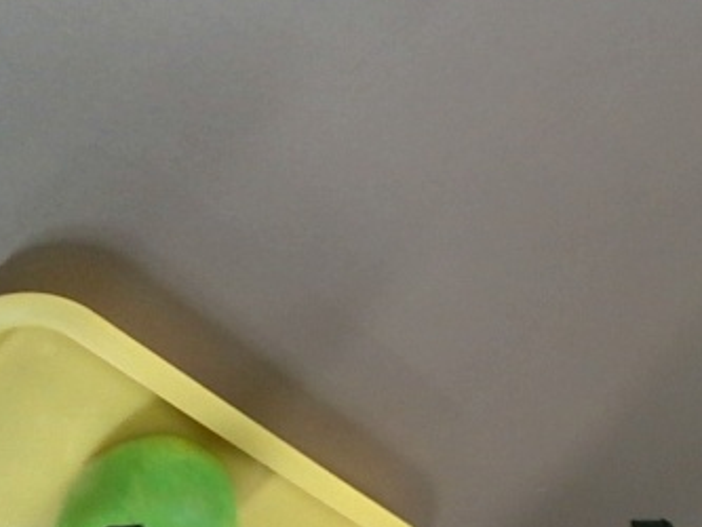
(1) How far is the spot at <325, 26> from where the picture was taken?
Solution: 34.6cm
(2) which is deeper the spot at <304, 359> or the spot at <117, 515>
Solution: The spot at <304, 359>
(3) In three-dimensional space, how far apart are the spot at <117, 515> and the spot at <230, 72>?
Solution: 18.8cm
(4) Okay, how far behind the spot at <230, 72> does the spot at <403, 289> sit?
Solution: 5.5cm
(5) How far away from the viewer does the spot at <477, 98> sit?
Solution: 37.1cm
(6) i need the depth for the spot at <283, 350>
Solution: 39.8cm
(7) How far do you reckon the spot at <283, 350> is from the spot at <325, 26>?
Solution: 15.3cm
